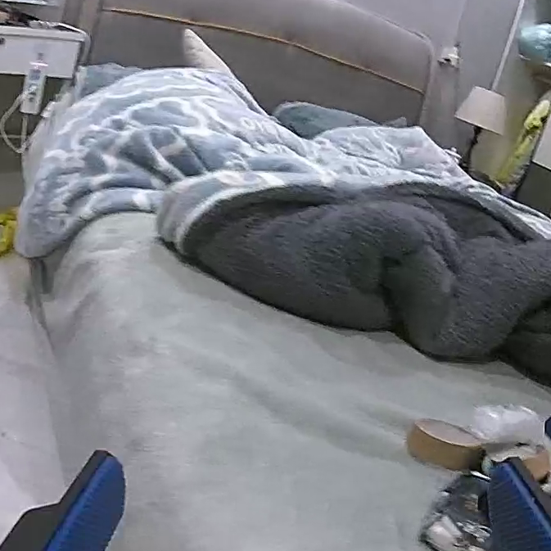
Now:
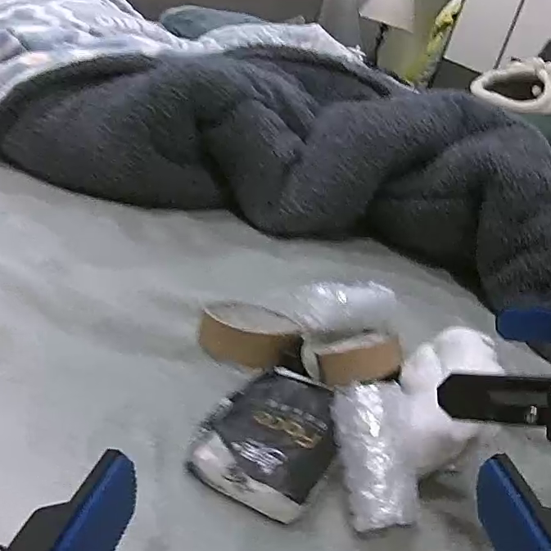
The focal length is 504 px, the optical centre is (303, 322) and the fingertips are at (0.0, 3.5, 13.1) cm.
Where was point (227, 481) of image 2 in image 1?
[455, 547]
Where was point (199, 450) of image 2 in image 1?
[433, 527]
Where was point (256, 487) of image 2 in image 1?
[475, 550]
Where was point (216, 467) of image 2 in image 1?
[447, 538]
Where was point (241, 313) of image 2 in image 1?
[439, 428]
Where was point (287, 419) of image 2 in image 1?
[487, 506]
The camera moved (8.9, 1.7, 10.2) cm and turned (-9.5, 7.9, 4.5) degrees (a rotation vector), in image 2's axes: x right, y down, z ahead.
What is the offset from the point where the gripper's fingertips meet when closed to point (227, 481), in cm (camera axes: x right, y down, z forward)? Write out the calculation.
Same point in image 1: (455, 547)
Lens distortion: too large to triangulate
Depth ≈ 19.5 cm
Right of the camera ≈ -3.1 cm
Down from the camera ≈ 6.5 cm
Offset = (right, down, depth) - fingertips = (-3.1, 6.5, 19.5) - (0.0, 3.5, 13.1) = (-3.1, 3.0, 6.4) cm
Between the fingers? no
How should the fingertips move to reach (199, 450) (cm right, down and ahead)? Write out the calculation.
Same point in image 1: (433, 527)
Lens distortion: too large to triangulate
Depth ≈ 20.2 cm
Right of the camera ≈ -4.3 cm
Down from the camera ≈ 5.4 cm
Offset = (right, down, depth) - fingertips = (-4.3, 5.4, 20.2) - (0.0, 3.5, 13.1) = (-4.3, 1.9, 7.1) cm
Between the fingers? no
